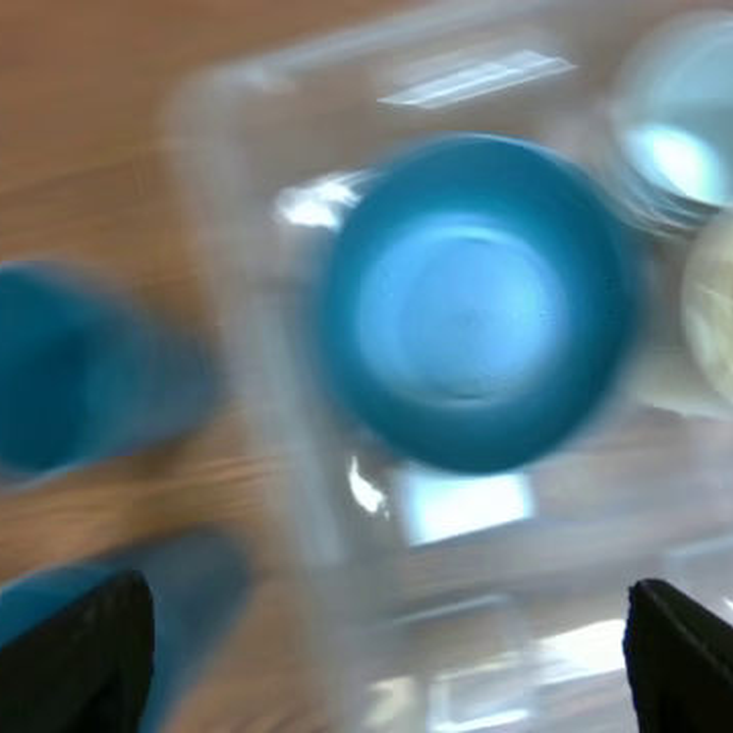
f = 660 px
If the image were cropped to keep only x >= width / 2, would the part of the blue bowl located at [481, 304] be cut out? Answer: no
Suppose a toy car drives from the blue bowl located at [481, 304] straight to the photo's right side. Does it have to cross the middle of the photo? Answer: no
